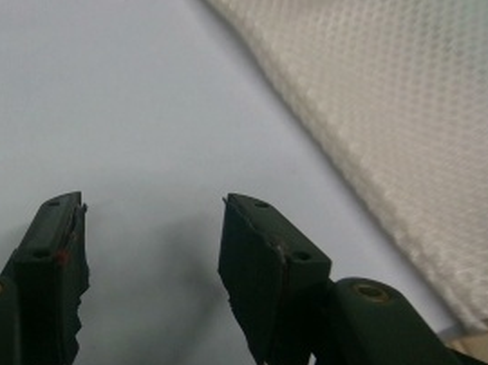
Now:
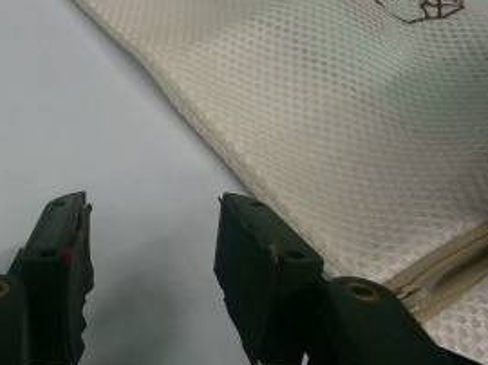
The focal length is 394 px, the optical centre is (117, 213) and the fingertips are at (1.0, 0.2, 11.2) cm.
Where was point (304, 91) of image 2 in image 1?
[429, 75]
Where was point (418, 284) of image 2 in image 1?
out of view
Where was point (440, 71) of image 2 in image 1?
out of view
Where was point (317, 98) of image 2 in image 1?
[444, 84]
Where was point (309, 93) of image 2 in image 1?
[436, 77]
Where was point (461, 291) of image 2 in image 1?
out of view
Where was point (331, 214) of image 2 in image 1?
[448, 220]
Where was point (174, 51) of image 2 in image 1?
[278, 18]
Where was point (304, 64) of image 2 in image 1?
[434, 43]
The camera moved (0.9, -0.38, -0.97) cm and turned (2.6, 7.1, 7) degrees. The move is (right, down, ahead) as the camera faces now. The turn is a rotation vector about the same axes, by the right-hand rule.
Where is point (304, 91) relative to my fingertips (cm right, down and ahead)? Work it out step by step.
Match in image 1: (429, 75)
Lens distortion: small
Without the rotation = (429, 75) rotated by (-2.6, -7.1, -7) degrees = (337, 74)
Disparity in x = 337 - 304 = 33 px
Pixels from centre = 337 - 117 = 220 px
Depth = (focal length * move right - pixels from centre * move ahead) / disparity = (394 * 0.9 - 220 * (-0.97)) / 33 = (354.6 - (-213.4)) / 33 = 568 / 33 = 17.2 cm
Right of the camera = (x - centre x) * depth / focal length = (304 - 117) * 17.2 / 394 = 8.2 cm
Down from the camera = (y - centre y) * depth / focal length = (91 - 213) * 17.2 / 394 = -5.3 cm
Offset = (right, down, depth) - fingertips = (8.2, -5.3, 17.2) - (1.0, 0.2, 11.2) = (7.2, -5.5, 6.0) cm
Between the fingers? no
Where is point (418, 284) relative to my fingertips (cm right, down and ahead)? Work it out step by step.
Match in image 1: out of view, so can't triangulate
Depth: about 12.4 cm
Right of the camera = (x - centre x) * depth / focal length = (418 - 117) * 12.4 / 394 = 9.5 cm
Down from the camera = (y - centre y) * depth / focal length = (284 - 213) * 12.4 / 394 = 2.2 cm
Offset = (right, down, depth) - fingertips = (9.5, 2.2, 12.4) - (1.0, 0.2, 11.2) = (8.5, 2.0, 1.2) cm
Between the fingers? no
